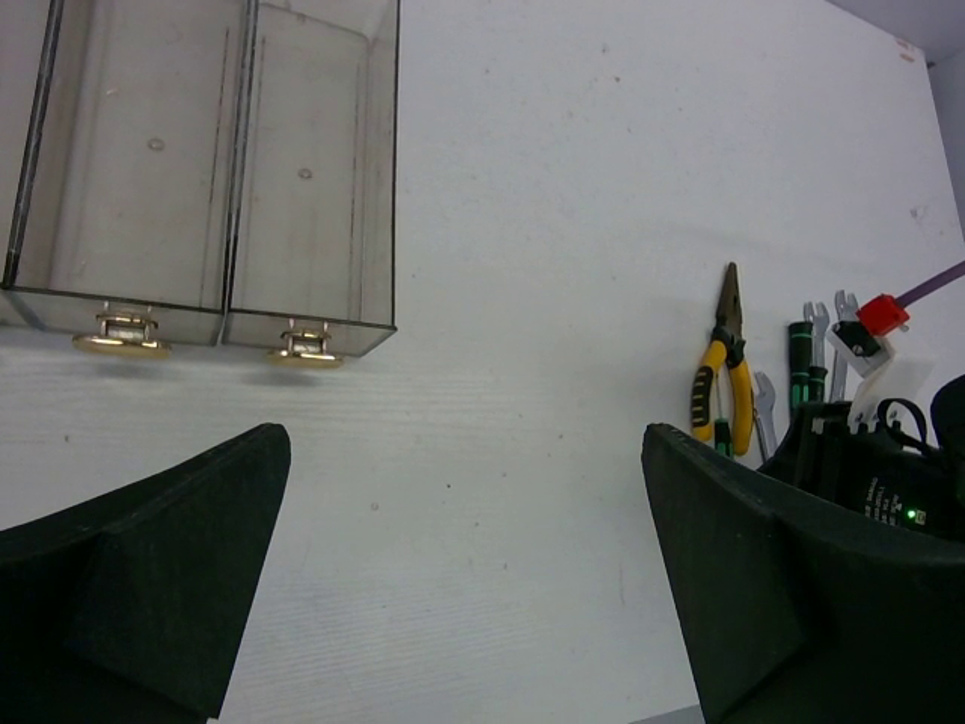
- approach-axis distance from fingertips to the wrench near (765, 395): 8 inches
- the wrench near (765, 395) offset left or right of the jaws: 9 inches to the right
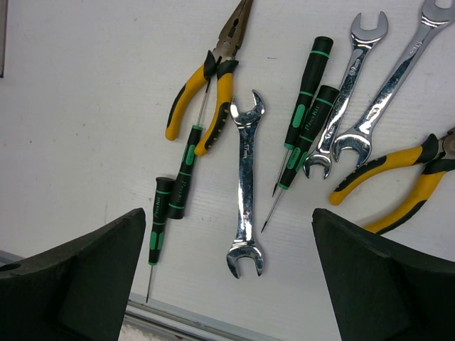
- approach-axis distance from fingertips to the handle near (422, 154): 3 inches
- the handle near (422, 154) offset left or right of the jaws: 6 inches to the right
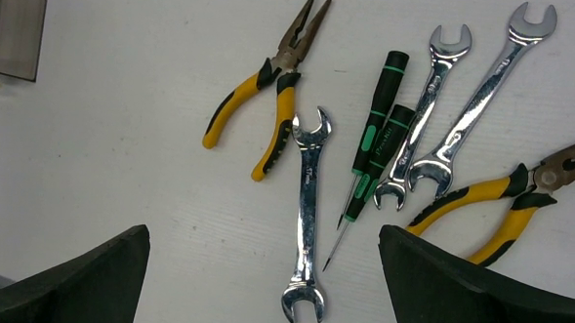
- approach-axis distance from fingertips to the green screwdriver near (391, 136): 5 inches
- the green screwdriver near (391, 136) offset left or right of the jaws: 4 inches to the right
